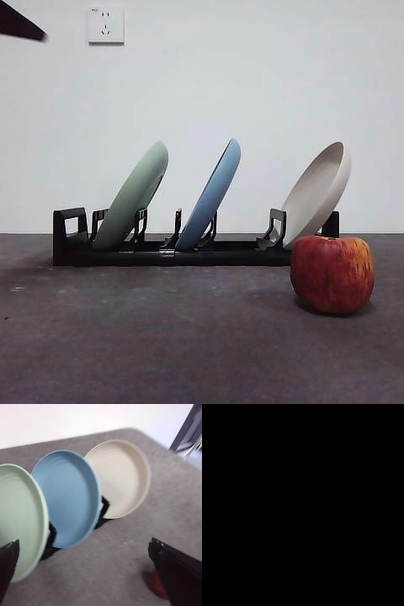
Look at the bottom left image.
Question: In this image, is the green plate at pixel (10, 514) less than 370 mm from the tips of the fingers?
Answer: Yes.

